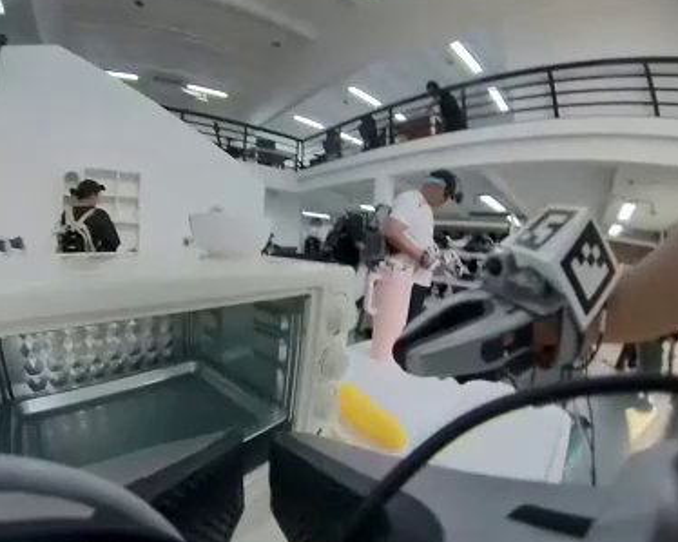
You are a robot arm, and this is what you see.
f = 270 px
### Is the dark baking tray @ [100, 416] nearer than 0.1 m to the camera or not? Yes or no?
No

### Between the spot at pixel [20, 243] and the spot at pixel [62, 129], what's closest to the camera?
spot at pixel [20, 243]

### When you look at this photo, can you tell me which of the two, the spot at pixel [44, 91] or the spot at pixel [125, 428], is positioned farther away from the camera that took it?
spot at pixel [44, 91]

### Which of the spot at pixel [356, 133] and the spot at pixel [106, 327] is at the greater distance from the camera?
spot at pixel [356, 133]

### If I'm looking through this camera, how far away is the spot at pixel [368, 136] (m)?
5.06

### In three-dimensional space, how far apart are the dark baking tray @ [100, 416] and the spot at pixel [356, 133] (m)?
5.96

